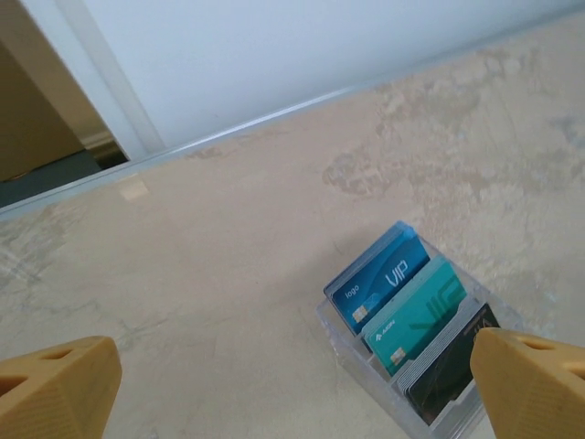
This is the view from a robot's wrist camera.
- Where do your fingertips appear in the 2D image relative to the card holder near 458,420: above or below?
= above
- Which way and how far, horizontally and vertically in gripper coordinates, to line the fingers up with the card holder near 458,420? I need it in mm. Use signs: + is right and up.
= (109, -147)
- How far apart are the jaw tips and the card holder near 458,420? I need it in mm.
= 200
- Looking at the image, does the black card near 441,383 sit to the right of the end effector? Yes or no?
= yes
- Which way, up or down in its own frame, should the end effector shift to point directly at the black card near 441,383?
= down
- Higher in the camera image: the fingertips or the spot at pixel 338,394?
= the fingertips
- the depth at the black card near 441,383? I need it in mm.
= 229
